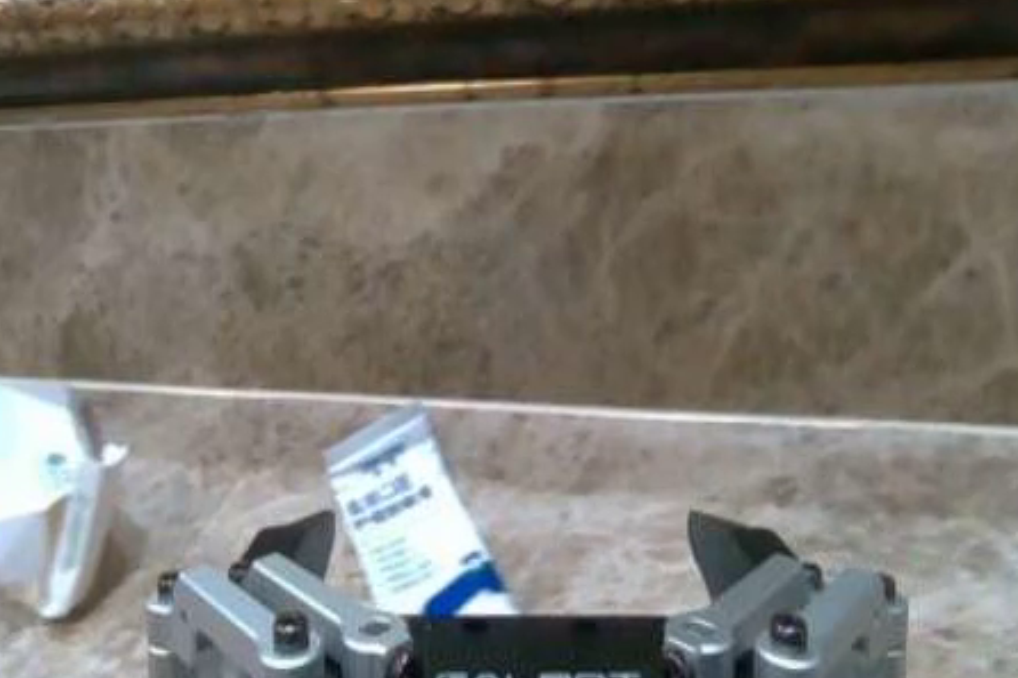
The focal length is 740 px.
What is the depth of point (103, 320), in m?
0.43
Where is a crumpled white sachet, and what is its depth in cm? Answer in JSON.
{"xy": [30, 469], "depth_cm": 34.6}
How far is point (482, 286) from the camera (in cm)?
37.3
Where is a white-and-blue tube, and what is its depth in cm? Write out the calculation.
Location: (407, 533)
Edge pixels: (357, 555), (461, 507)
Apparent size = sqrt((461 - 357)^2 + (555 - 507)^2) = 115 px
True size: about 4.9 cm
Distance = focal length * true size / apparent size = 740 * 4.9 / 115 = 31.5 cm
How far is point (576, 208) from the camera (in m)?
0.35
